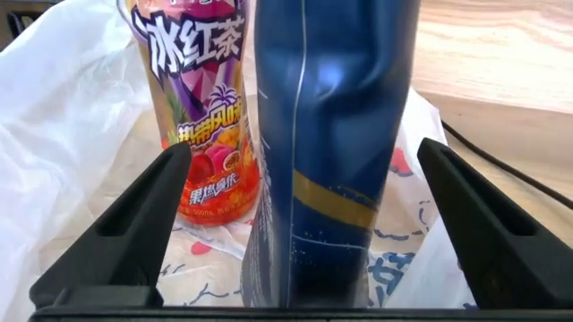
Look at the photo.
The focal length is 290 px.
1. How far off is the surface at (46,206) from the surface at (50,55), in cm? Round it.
Approximately 9 centimeters.
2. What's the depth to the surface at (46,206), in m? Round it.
It's 0.16 meters away.
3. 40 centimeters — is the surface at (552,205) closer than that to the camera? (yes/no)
yes
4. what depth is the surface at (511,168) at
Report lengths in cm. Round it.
That's 25 centimeters.
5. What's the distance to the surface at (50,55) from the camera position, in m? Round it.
That's 0.16 meters.
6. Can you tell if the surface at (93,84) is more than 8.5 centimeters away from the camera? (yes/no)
yes
